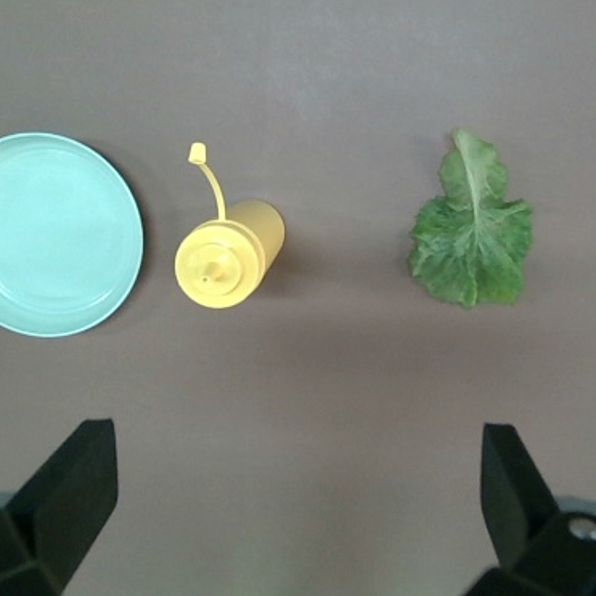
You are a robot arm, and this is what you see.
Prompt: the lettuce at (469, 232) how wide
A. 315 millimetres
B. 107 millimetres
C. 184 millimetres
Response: B.

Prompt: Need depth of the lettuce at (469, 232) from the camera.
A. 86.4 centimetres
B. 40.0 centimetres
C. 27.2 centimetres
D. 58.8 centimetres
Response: D.

